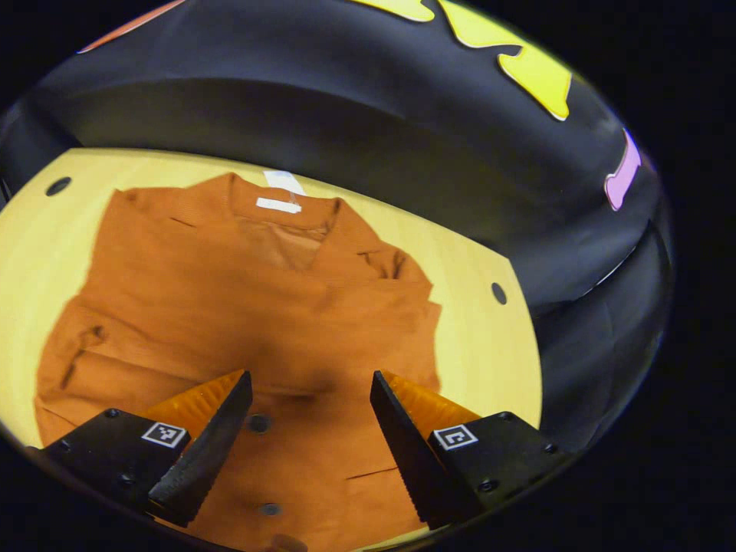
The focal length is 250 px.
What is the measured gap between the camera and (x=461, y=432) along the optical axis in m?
0.07

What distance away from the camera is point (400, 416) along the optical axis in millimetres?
97

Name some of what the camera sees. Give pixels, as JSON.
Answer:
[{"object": "tabletop", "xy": [57, 186]}, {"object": "wooden table", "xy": [21, 261]}, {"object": "rust-orange buttoned garment", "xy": [228, 307]}]

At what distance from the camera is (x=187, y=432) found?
2.07 inches

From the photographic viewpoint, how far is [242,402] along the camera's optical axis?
11.2cm

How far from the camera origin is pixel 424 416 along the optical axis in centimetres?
9.4

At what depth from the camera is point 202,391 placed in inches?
3.66

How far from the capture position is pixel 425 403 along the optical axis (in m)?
0.11

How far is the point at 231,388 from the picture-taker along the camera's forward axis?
105mm

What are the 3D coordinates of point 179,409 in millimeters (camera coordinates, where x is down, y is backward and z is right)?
(70, -70, -81)

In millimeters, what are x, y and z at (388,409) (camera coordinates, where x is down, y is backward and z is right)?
(80, -113, 14)
